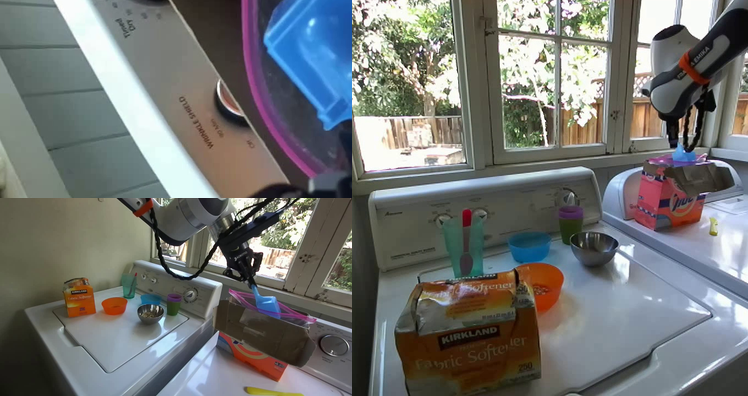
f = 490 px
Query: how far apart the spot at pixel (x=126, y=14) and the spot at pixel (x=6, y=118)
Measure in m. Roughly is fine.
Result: 0.23
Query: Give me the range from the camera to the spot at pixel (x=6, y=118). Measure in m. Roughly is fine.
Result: 0.60
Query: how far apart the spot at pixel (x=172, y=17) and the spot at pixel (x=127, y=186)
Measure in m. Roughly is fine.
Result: 0.32
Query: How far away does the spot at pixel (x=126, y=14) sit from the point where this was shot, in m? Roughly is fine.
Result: 0.45
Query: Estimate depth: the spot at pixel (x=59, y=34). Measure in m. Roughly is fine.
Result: 0.82
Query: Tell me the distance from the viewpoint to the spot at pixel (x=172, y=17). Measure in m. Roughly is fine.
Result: 0.45
